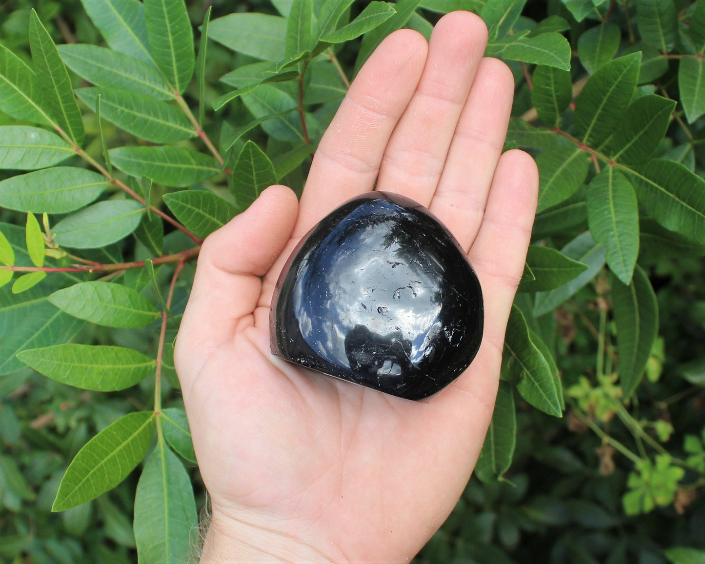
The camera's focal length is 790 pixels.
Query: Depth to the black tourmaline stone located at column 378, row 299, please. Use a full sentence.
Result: Along the camera's viewing axis, the black tourmaline stone located at column 378, row 299 is 244 millimetres out.
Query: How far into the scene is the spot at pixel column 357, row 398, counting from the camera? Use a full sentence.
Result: In this image, the depth of the spot at pixel column 357, row 398 is roughly 284 millimetres.
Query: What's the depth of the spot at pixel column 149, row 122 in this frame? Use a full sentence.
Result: Along the camera's viewing axis, the spot at pixel column 149, row 122 is 281 millimetres out.
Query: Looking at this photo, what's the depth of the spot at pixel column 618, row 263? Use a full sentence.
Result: The spot at pixel column 618, row 263 has a depth from the camera of 256 millimetres.
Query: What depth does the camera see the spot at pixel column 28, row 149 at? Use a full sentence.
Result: The spot at pixel column 28, row 149 lies at roughly 267 millimetres from the camera.
